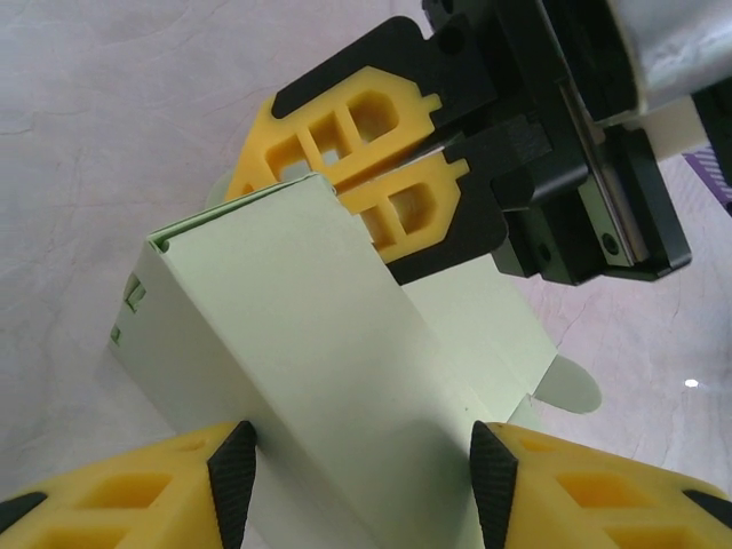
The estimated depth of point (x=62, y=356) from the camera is 146 millimetres.
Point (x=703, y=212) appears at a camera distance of 492 millimetres.
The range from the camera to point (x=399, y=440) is 91 millimetres.
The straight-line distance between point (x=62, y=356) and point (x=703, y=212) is 599 millimetres.
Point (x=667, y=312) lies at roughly 375 millimetres from the camera.
